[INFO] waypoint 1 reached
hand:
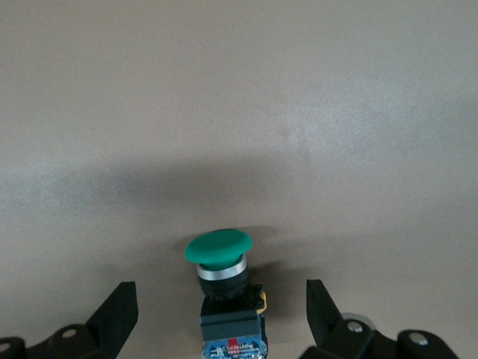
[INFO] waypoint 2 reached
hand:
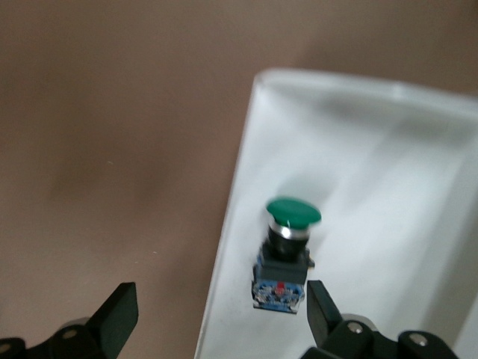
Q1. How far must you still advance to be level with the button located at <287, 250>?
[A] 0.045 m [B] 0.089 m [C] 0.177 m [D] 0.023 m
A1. B

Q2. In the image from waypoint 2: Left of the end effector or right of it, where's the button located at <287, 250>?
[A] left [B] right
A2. B

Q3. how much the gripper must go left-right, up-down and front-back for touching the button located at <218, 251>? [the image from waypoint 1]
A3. left by 0.002 m, up by 0.019 m, forward by 0.003 m

